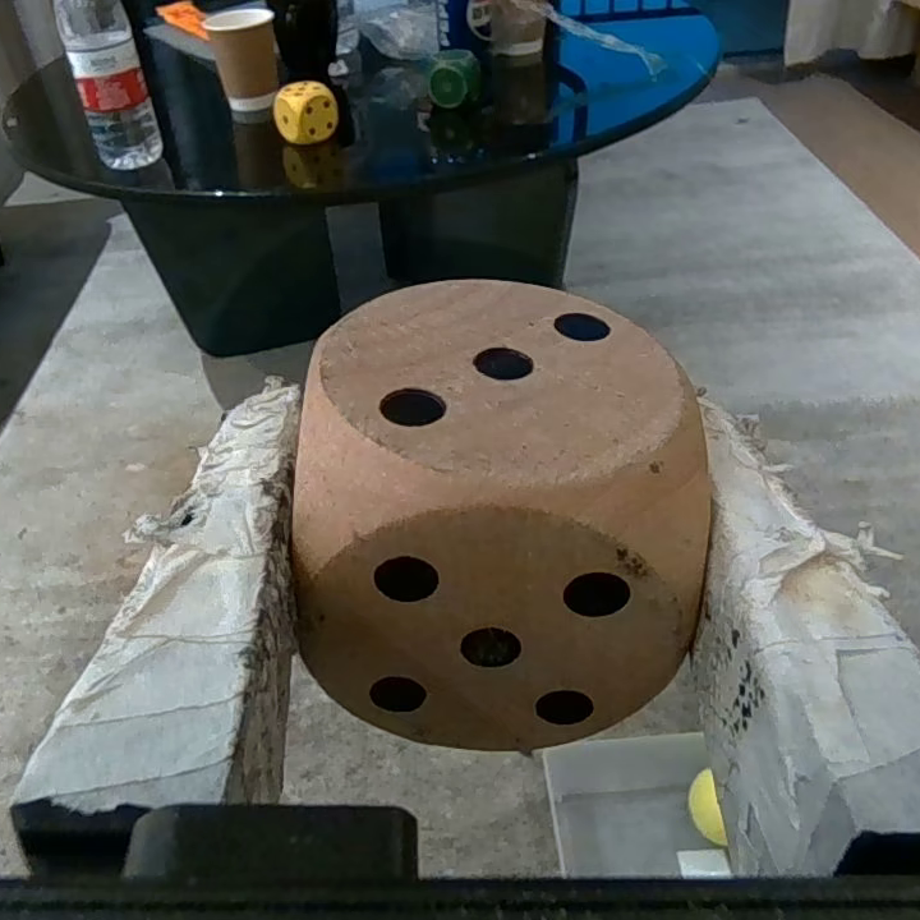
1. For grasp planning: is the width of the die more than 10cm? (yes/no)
No
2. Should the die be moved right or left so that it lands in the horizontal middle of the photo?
right
